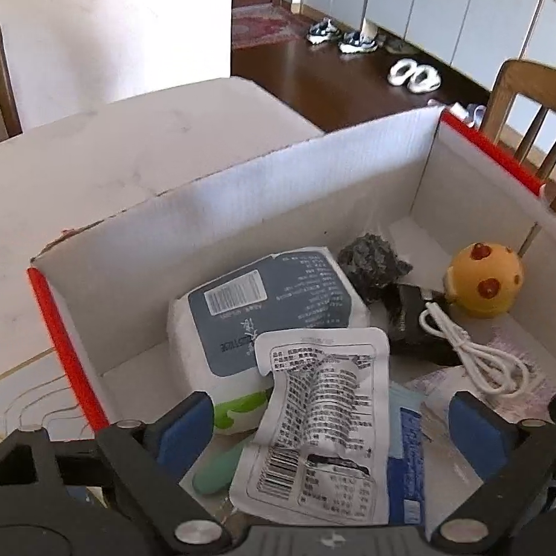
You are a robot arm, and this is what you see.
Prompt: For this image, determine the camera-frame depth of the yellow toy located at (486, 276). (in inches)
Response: Roughly 9.5 inches.

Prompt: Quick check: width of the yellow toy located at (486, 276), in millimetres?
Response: I'd estimate 43 millimetres.

